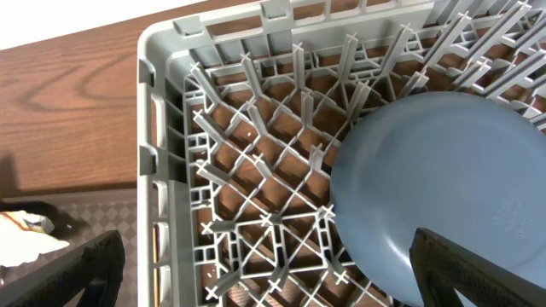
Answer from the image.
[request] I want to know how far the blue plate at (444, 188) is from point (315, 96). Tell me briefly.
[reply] About 0.177 m, straight-line.
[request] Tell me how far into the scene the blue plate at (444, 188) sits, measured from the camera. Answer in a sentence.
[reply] It's 0.214 m away.
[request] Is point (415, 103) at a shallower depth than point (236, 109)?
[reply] yes
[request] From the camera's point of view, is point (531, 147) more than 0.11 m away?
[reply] yes
